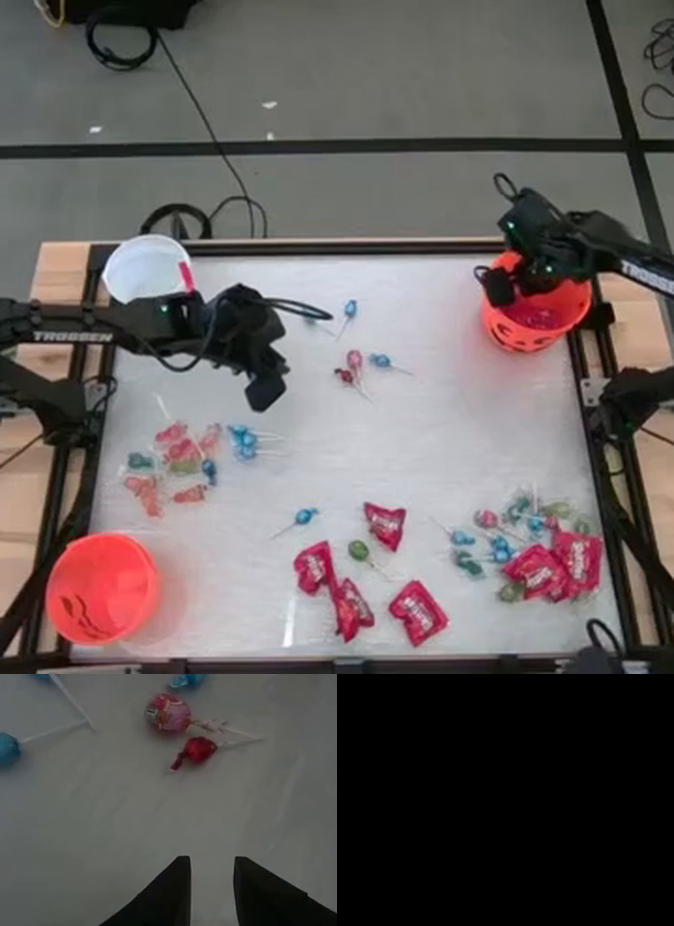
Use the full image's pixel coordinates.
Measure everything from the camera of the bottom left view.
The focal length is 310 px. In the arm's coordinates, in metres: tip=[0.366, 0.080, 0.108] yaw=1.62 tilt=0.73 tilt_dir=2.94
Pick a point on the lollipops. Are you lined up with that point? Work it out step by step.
Lollipops: pixel (177, 715)
Where the gripper would land, going straight down: (169, 901)
Offset right in the picture ≈ -0.002 m
Offset up in the picture ≈ 0.128 m
Picture right, in the arm's axes = (cos(yaw), sin(yaw)) = (cos(1.62), sin(1.62)) = (-0.049, 0.999)
Picture up, in the arm's axes = (-sin(yaw), cos(yaw)) = (-0.999, -0.049)
Move = offset right × picture right + offset up × picture up = -0.002 × (-0.049, 0.999) + 0.128 × (-0.999, -0.049) = (-0.128, -0.008) m
New position = tip + move = (0.366, 0.080) + (-0.128, -0.008) = (0.238, 0.072) m
Distance to move = √((-0.128)² + (-0.008)²) = 0.128 m
Lined up (within 0.02 m)? 0.128 ≥ 0.02, so no
